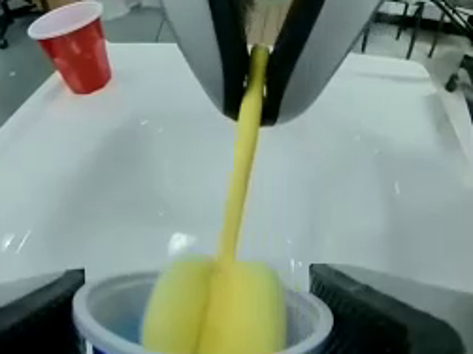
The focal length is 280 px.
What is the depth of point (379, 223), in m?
0.173
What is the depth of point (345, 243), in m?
0.171
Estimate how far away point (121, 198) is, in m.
0.215
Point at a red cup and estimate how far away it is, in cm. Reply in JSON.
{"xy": [66, 32], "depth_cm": 23.9}
